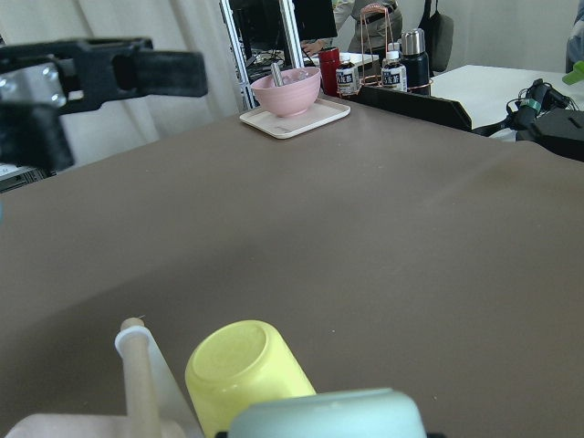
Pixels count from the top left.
Subtracting the depth of the yellow cup at pixel (247,370) from that of point (101,358) gives 27.1 cm.
Point (374,147) appears at a camera distance of 86.3 cm.
The camera sees point (291,95) at a depth of 110.5 cm.
From the viewpoint of this photo, point (461,94) is 131.5 cm away.
Point (522,214) appears at a camera distance of 55.5 cm.
